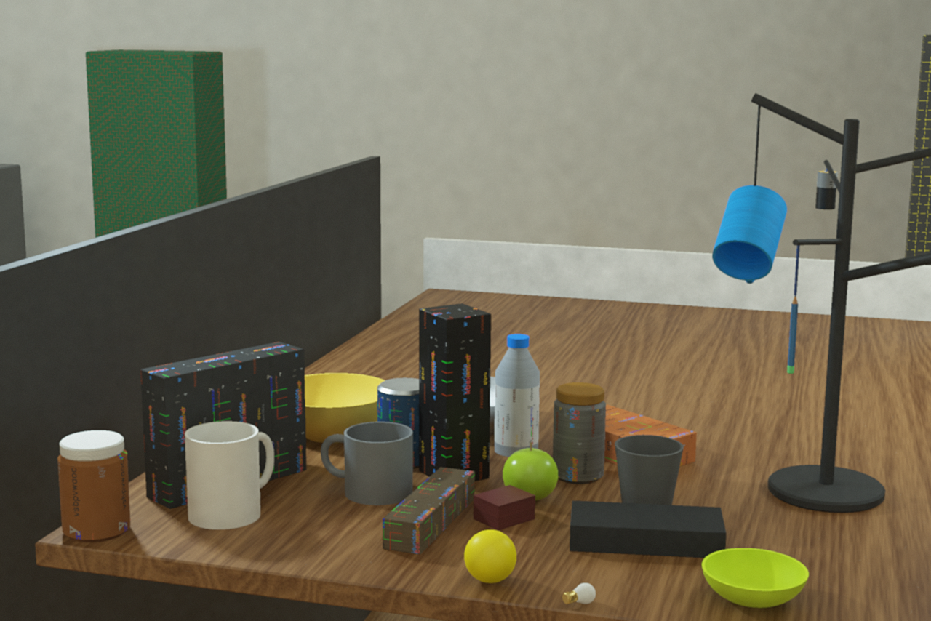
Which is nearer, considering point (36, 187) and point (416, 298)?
point (416, 298)

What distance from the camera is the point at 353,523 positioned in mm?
1618

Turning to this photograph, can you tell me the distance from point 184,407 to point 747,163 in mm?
3702

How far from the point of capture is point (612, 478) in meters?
1.778

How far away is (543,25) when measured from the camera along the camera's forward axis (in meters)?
4.571

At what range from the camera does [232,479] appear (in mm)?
1585

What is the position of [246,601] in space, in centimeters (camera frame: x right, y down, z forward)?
(-39.7, 52.8, 243.2)

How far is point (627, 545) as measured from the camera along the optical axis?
1.528m

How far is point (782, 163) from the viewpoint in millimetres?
5069

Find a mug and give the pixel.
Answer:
[753,226]

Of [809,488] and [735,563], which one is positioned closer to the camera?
[735,563]

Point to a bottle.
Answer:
(516,398)

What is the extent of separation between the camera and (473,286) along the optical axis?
2.953 metres

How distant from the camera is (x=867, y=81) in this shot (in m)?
5.143

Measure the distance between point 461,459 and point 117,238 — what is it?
1.961 feet

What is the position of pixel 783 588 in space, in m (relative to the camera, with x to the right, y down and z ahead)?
(0.325, 0.284, 1.365)

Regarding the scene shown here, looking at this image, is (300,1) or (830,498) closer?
(830,498)

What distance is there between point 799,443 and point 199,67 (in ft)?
6.282

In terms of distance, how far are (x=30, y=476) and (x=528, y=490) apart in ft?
2.128
